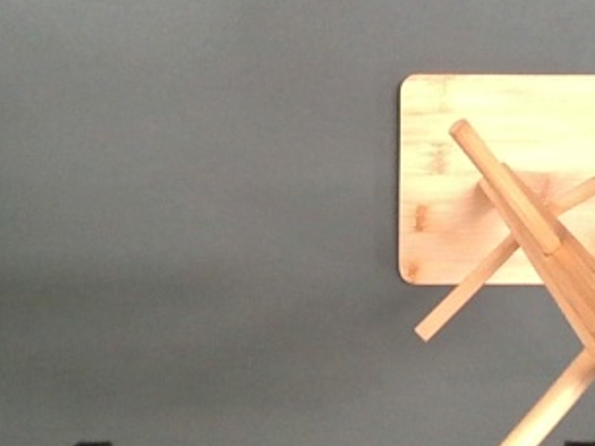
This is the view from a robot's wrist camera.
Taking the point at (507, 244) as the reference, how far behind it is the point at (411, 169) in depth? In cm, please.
12.4 centimetres
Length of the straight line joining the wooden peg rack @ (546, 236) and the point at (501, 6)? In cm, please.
25.5 centimetres
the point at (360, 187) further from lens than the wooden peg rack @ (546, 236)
yes
